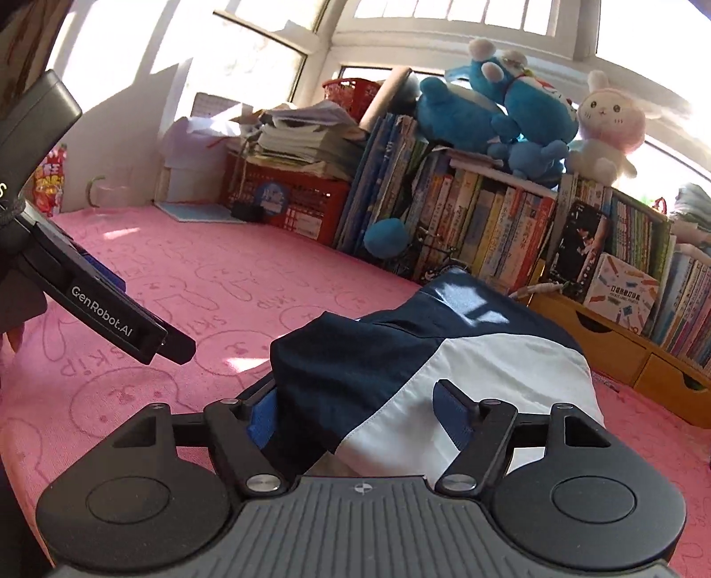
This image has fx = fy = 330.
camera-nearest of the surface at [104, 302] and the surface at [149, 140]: the surface at [104, 302]
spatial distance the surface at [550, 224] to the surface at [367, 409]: 20 inches
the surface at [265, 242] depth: 22 inches
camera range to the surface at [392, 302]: 18 inches
